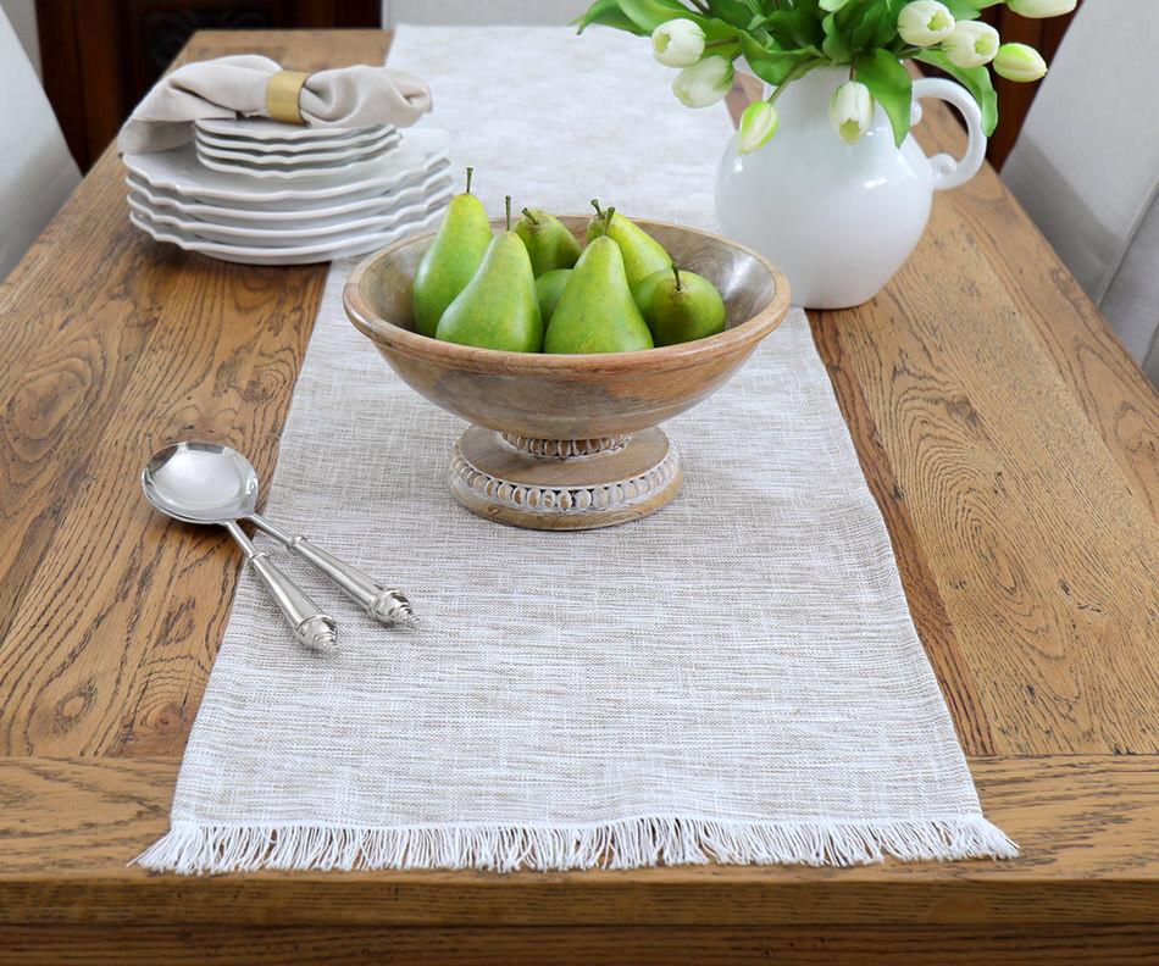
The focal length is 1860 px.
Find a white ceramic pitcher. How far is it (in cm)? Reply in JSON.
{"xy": [838, 192], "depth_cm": 136.6}
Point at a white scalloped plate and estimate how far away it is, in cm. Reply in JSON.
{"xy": [275, 192], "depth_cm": 143.7}
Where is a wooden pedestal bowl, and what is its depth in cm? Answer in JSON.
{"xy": [570, 399], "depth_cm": 104.6}
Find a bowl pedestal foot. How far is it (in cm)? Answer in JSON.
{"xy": [563, 477], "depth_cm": 111.9}
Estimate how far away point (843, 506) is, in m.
1.146
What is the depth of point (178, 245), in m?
1.513
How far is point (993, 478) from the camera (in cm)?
118.9
